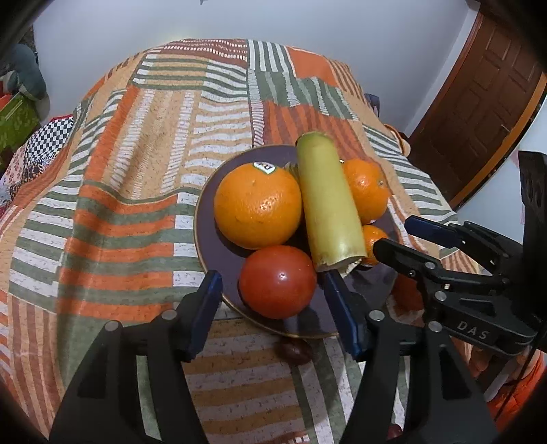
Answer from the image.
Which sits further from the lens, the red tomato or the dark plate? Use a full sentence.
Given the dark plate and the red tomato, the farther one from the lens is the dark plate.
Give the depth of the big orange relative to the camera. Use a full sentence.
From where the picture was taken, the big orange is about 13.6 centimetres away.
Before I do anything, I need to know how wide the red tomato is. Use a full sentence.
The red tomato is approximately 4.8 centimetres in width.
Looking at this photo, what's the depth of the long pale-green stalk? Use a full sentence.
The long pale-green stalk has a depth from the camera of 13.0 centimetres.
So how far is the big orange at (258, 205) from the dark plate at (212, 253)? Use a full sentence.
The dark plate lies at a distance from the big orange of about 5.1 centimetres.
